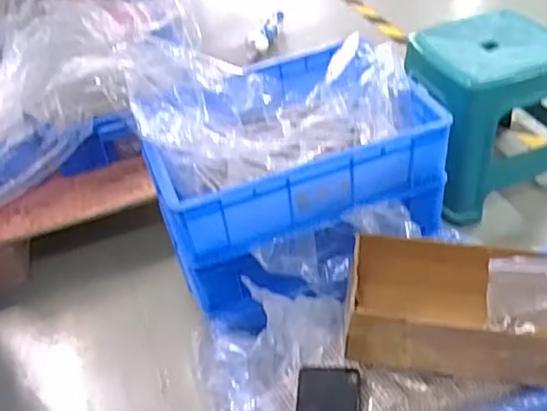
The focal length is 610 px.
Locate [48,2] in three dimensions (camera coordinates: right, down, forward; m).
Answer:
(-0.446, -0.402, 1.243)

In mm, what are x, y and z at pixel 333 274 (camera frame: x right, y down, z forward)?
(87, 99, 875)

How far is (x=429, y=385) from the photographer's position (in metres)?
0.751

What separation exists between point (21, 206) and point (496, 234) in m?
0.864

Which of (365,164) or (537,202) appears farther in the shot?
(537,202)

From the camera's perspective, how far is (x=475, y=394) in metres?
0.731

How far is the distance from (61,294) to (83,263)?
7.4 centimetres

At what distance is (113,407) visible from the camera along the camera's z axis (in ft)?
3.025

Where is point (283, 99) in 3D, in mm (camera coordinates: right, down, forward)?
(17, -176, 1019)

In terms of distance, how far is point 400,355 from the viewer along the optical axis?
2.398 ft

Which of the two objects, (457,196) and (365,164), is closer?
(365,164)

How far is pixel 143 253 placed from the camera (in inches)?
47.41

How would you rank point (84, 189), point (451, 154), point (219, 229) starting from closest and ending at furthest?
point (219, 229), point (451, 154), point (84, 189)

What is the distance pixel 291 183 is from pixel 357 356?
0.778 feet

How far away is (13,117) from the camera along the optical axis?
106.1 centimetres

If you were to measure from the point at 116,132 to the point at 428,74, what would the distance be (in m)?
0.583

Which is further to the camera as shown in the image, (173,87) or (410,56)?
(410,56)

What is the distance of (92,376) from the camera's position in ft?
3.150

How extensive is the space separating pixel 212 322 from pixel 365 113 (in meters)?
0.374

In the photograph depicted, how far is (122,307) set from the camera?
108.3 cm

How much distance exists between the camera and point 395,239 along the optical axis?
807mm

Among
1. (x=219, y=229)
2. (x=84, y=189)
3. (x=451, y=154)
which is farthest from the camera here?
(x=84, y=189)

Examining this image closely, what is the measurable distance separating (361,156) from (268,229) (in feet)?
0.530
